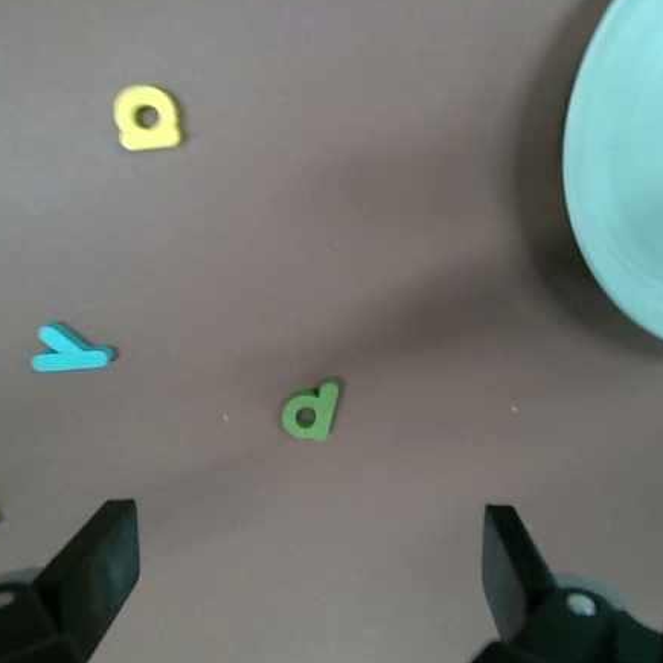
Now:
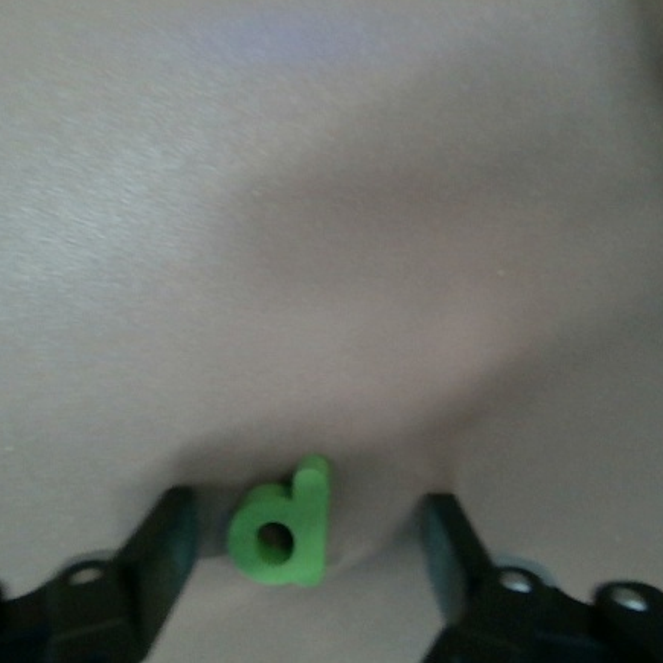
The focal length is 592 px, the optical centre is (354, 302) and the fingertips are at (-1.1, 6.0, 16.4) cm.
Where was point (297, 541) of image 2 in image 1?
[317, 418]
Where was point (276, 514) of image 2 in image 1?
[309, 403]
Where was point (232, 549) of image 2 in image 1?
[284, 417]
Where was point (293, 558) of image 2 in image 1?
[313, 426]
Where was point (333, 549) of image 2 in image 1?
[334, 424]
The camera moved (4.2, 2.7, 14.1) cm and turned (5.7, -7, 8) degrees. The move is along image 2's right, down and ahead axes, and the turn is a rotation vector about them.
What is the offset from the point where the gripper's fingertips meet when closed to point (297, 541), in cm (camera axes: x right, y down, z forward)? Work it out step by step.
In image 1: (317, 418)
Lens distortion: small
Without the rotation = (317, 418) rotated by (-5.7, 7, -8) degrees = (410, 480)
Parallax in x = 410 − 297 = 113 px
Pixels from centre = 410 − 354 = 56 px
Depth = (focal length × move right − pixels from centre × move ahead) / parallax = (592 × 4.2 − 56 × 14.1) / 113 = (2486.4 − 789.6) / 113 = 1696.8 / 113 = 15.0 cm
Right of the camera = (x − centre x) × depth / focal length = (297 − 354) × 15.0 / 592 = -1.4 cm
Down from the camera = (y − centre y) × depth / focal length = (541 − 302) × 15.0 / 592 = 6.1 cm
From the fingertips = (right, down, depth) − fingertips = (-1.4, 6.1, 15.0) − (-1.1, 6.0, 16.4) = (-0.3, 0.1, -1.4) cm
Would closing now pinch that exact spot? yes
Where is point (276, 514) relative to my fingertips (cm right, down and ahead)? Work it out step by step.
In image 1: (309, 403)
Lens distortion: small
Without the rotation = (309, 403) rotated by (-5.7, 7, -8) degrees = (400, 465)
Parallax in x = 400 − 276 = 124 px
Pixels from centre = 400 − 354 = 46 px
Depth = (focal length × move right − pixels from centre × move ahead) / parallax = (592 × 4.2 − 46 × 14.1) / 124 = (2486.4 − 648.6) / 124 = 1837.8 / 124 = 14.8 cm
Right of the camera = (x − centre x) × depth / focal length = (276 − 354) × 14.8 / 592 = -2.0 cm
Down from the camera = (y − centre y) × depth / focal length = (514 − 302) × 14.8 / 592 = 5.3 cm
From the fingertips = (right, down, depth) − fingertips = (-2.0, 5.3, 14.8) − (-1.1, 6.0, 16.4) = (-0.9, -0.7, -1.6) cm
Would closing now pinch that exact spot? yes
